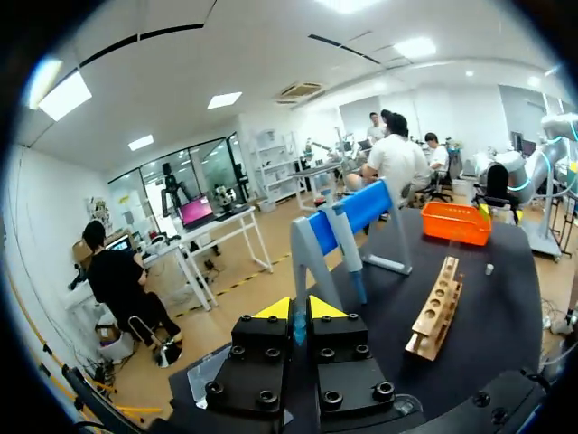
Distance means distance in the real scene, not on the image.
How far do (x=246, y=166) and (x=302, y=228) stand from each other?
510.1 cm

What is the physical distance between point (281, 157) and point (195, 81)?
3.224 metres

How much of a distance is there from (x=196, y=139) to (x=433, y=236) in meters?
5.980

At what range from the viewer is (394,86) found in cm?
344.2

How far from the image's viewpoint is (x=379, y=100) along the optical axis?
4.451 m

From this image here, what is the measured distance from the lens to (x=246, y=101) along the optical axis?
344.2 centimetres

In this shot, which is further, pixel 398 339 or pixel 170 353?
pixel 170 353

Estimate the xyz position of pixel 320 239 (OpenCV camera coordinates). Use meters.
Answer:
(0.035, 0.020, 0.308)

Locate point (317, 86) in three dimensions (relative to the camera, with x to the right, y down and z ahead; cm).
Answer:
(41.3, -306.3, 336.9)

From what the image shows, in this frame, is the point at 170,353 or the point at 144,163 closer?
the point at 170,353

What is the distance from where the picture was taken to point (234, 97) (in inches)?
113.72

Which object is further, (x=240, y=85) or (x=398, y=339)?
(x=240, y=85)

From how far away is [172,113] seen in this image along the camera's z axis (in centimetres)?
248.6

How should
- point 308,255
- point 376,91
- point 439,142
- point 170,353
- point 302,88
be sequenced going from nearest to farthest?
point 308,255
point 170,353
point 302,88
point 439,142
point 376,91

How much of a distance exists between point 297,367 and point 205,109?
14.046 ft

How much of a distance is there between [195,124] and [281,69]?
2.638 m

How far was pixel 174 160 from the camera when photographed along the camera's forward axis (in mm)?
4458

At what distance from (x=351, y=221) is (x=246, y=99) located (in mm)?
4175

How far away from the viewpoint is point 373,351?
1.008 ft

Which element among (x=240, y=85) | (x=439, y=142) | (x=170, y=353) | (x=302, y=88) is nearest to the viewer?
(x=170, y=353)

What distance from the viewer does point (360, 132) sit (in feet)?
18.079

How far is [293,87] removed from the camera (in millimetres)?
3201

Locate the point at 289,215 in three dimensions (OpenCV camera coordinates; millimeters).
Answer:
(-177, -211, 3760)
